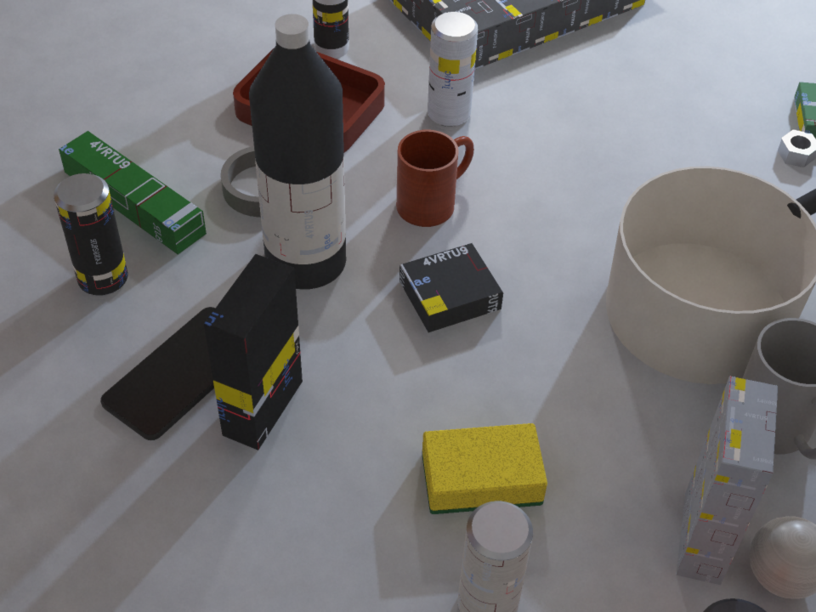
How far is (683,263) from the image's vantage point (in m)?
1.32

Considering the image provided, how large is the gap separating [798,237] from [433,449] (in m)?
0.44

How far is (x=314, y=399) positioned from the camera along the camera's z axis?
120.0 cm

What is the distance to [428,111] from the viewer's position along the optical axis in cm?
146.6

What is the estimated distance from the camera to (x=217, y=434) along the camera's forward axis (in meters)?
1.17

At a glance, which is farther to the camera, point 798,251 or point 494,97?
point 494,97

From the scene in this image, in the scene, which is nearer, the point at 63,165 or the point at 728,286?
the point at 728,286

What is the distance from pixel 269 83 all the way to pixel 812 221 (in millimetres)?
555

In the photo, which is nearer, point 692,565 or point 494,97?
point 692,565

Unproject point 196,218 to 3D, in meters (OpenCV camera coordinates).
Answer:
(-0.228, -0.095, 1.311)

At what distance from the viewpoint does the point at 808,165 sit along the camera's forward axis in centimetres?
143.7

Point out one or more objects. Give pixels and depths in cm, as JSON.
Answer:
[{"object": "box", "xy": [450, 287], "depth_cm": 126.2}, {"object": "sponge", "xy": [483, 467], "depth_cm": 111.0}]

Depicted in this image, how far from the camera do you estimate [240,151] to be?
139.4 cm

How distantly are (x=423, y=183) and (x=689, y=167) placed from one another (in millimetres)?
280

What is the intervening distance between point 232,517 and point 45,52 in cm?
73.2

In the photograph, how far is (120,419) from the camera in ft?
3.85

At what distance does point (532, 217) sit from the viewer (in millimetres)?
1371

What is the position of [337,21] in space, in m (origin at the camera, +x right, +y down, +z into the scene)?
(-0.087, -0.352, 1.502)
